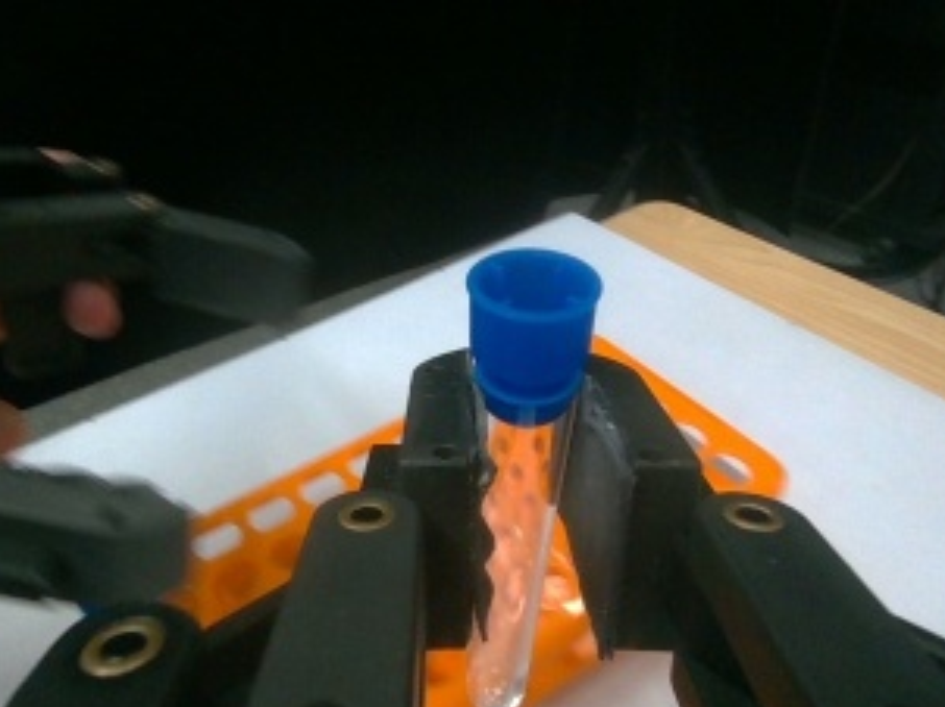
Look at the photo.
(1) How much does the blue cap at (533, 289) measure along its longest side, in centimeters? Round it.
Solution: 2cm
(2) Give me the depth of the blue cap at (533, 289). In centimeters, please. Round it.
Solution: 8cm
